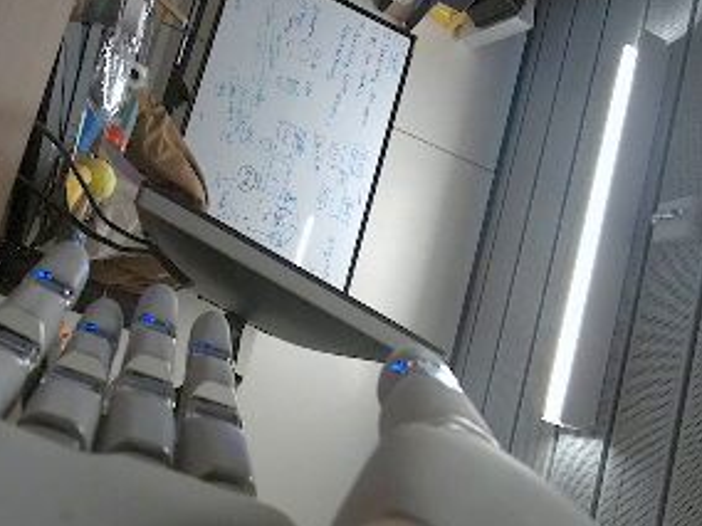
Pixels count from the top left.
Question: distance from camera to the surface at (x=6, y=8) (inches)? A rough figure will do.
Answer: I'd estimate 12 inches.

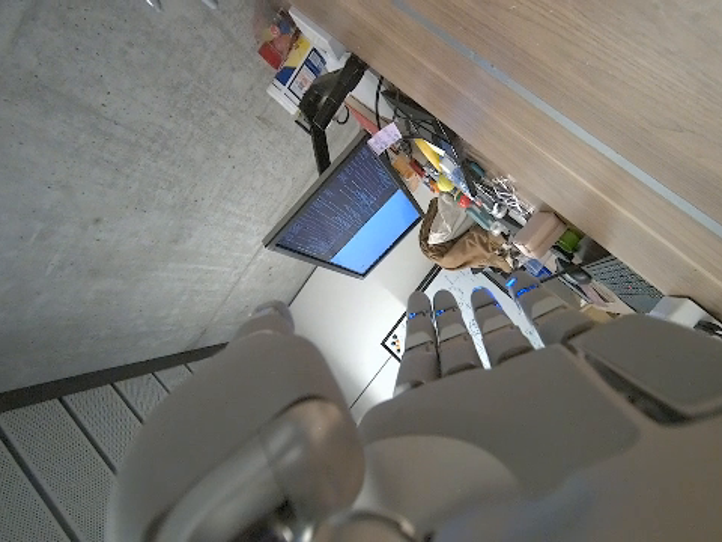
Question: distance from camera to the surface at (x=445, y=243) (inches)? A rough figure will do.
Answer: I'd estimate 58 inches.

